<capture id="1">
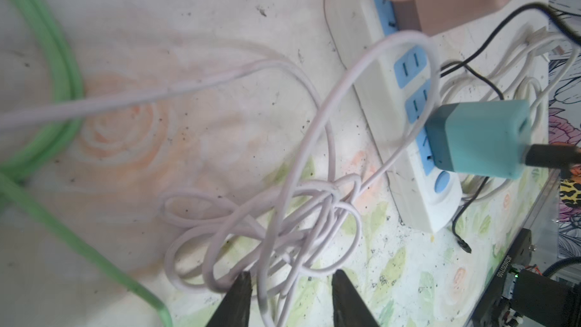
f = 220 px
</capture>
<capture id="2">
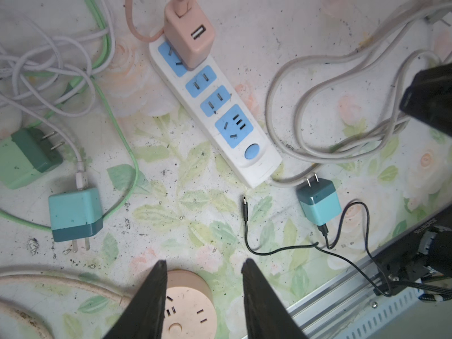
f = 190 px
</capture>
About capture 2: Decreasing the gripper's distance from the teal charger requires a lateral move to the right.
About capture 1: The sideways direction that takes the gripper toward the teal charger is right.
